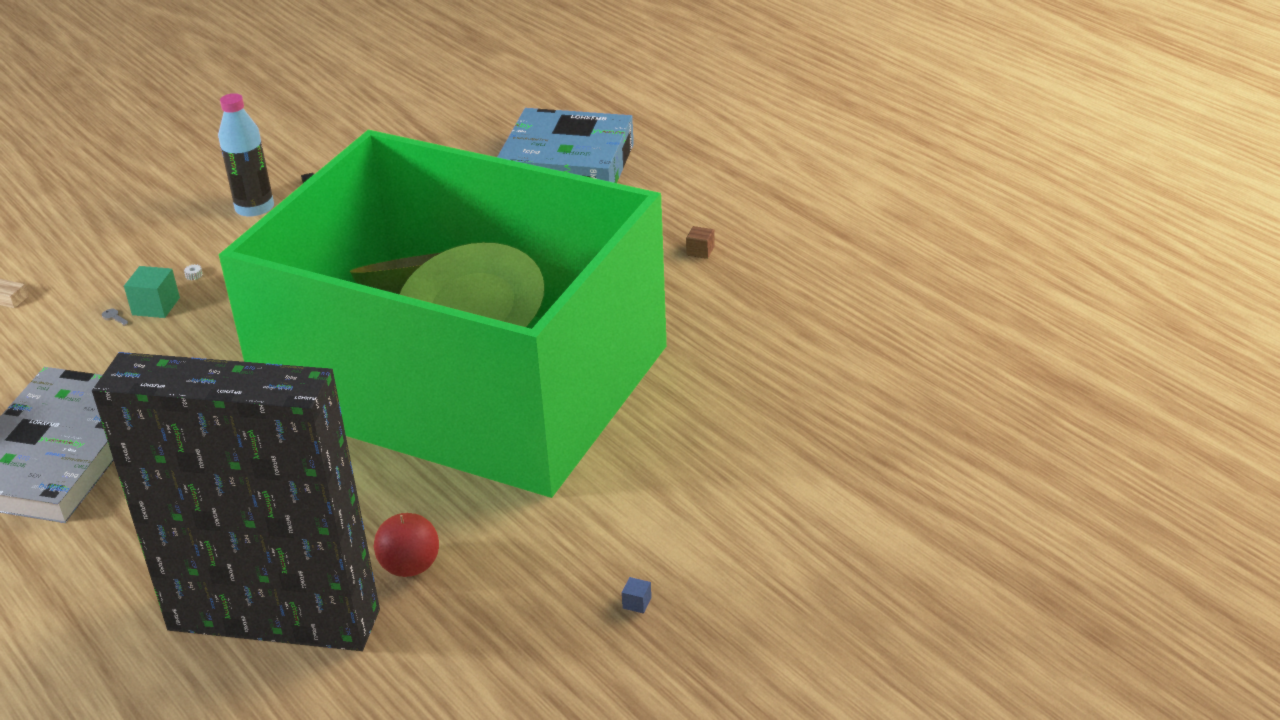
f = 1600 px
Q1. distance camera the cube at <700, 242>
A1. roughly 6.9 feet

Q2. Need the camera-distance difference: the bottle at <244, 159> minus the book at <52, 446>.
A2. roughly 1.2 feet

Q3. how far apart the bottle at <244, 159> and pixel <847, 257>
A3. roughly 2.7 feet

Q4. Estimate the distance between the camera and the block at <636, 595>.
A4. roughly 5.3 feet

